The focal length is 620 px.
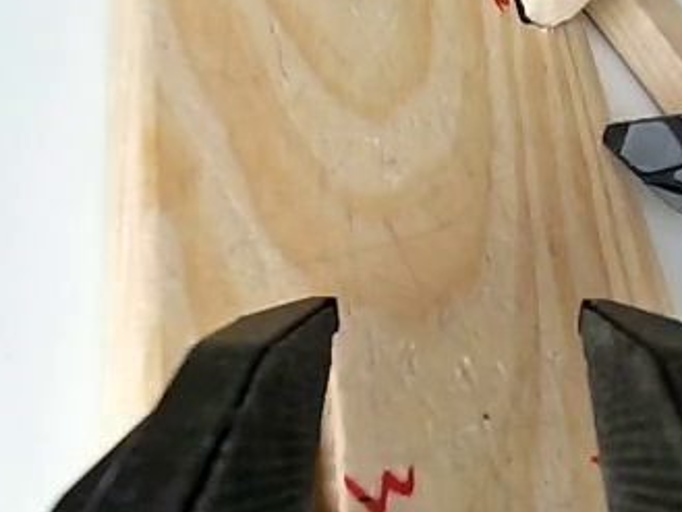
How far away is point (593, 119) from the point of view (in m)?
0.218

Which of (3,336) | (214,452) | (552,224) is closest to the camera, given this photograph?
(214,452)

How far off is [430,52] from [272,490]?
15.1 centimetres

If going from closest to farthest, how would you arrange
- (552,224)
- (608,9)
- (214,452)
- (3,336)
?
(214,452), (3,336), (552,224), (608,9)

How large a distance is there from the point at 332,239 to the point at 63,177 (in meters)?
0.055

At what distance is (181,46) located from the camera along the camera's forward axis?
15.6 centimetres

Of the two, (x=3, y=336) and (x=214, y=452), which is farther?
(x=3, y=336)

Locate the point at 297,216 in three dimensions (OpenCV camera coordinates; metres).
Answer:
(-0.009, -0.008, 0.141)

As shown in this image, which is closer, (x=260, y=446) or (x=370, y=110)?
(x=260, y=446)

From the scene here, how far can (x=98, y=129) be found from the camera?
0.496 feet

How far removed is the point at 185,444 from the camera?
64 mm

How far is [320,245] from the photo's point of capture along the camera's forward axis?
139mm

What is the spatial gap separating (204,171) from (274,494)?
8.6 centimetres

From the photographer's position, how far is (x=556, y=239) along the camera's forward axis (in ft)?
0.597

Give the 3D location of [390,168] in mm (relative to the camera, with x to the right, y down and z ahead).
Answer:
(12, -21, 157)

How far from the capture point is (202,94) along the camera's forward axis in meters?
0.152

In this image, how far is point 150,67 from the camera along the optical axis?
0.152 metres

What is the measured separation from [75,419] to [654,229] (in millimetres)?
196

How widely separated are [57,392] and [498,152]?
128 mm

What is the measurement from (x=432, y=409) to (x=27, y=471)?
0.077 m

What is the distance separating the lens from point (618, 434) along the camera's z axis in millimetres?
77

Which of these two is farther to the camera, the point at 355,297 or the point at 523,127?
the point at 523,127

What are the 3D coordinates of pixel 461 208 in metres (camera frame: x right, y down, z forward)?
(0.033, -0.013, 0.170)
